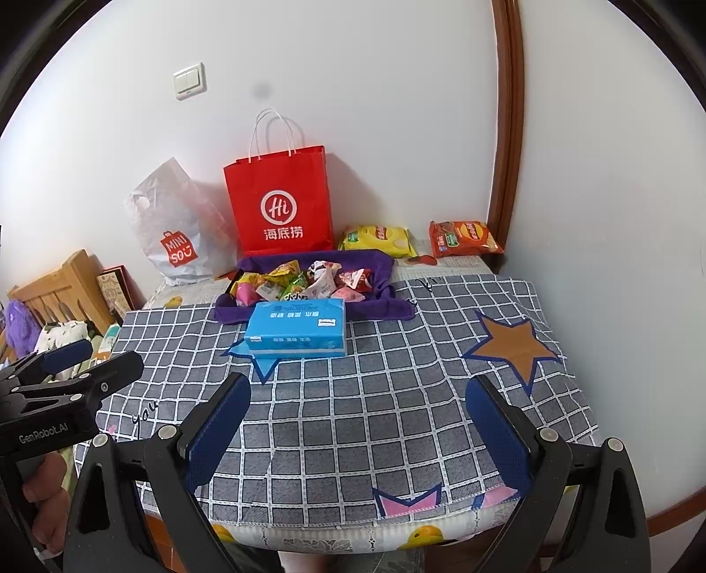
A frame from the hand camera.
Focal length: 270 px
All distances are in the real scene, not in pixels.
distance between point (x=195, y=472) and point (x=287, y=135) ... 68 centimetres
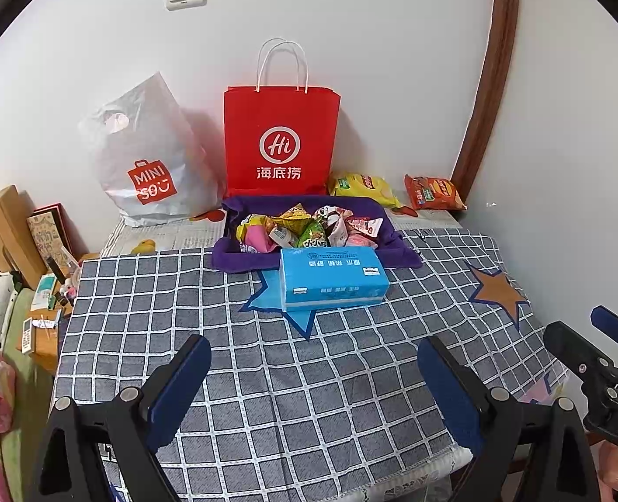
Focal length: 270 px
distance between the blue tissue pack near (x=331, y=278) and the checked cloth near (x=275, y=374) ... 15 centimetres
